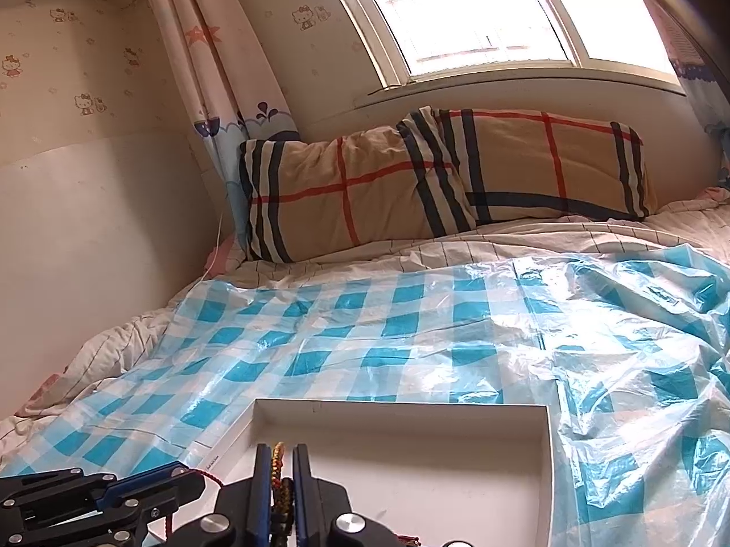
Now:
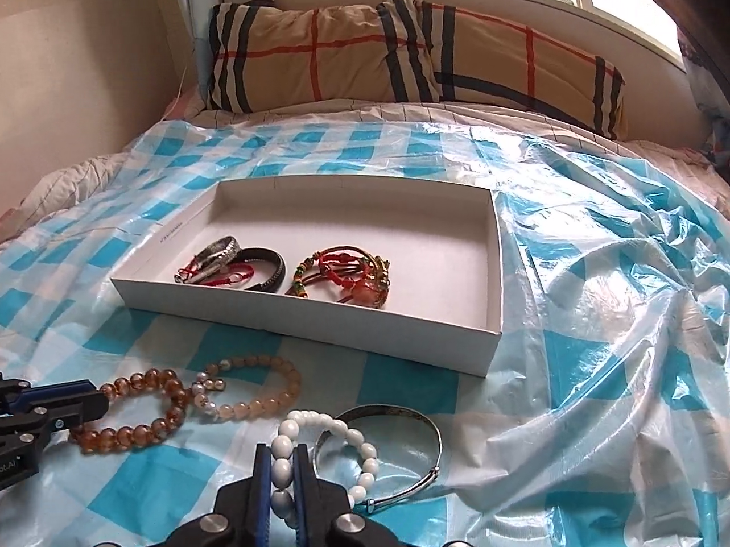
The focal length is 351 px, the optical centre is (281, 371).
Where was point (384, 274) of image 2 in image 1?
out of view
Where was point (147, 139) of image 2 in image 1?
[189, 301]
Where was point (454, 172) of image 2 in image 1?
[505, 352]
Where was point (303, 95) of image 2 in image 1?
[341, 242]
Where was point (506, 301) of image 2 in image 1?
out of view
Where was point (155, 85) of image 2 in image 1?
[195, 230]
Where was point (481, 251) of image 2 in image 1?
[534, 491]
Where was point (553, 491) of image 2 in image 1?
out of view
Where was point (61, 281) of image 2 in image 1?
hidden
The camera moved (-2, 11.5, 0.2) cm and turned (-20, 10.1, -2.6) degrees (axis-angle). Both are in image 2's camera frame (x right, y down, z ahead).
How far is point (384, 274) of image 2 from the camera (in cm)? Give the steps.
Match in image 1: out of view, so can't triangulate
Depth ≈ 21.7 cm
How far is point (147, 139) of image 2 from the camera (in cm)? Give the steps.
Match in image 1: (189, 301)
Lens distortion: too large to triangulate
Depth ≈ 66.0 cm
